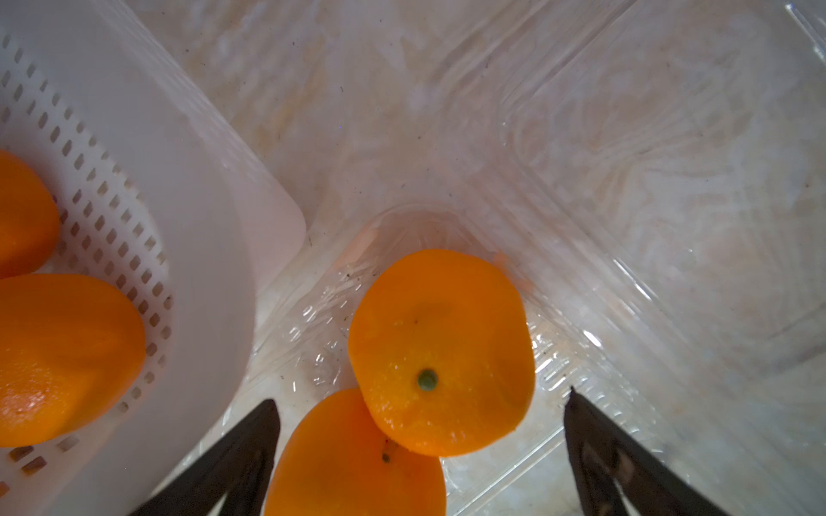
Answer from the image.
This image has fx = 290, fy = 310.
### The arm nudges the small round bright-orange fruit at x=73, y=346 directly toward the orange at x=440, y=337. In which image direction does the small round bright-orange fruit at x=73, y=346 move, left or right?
Right

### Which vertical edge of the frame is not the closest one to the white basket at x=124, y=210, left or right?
Right

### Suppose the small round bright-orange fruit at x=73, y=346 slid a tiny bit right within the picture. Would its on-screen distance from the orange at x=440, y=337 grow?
No

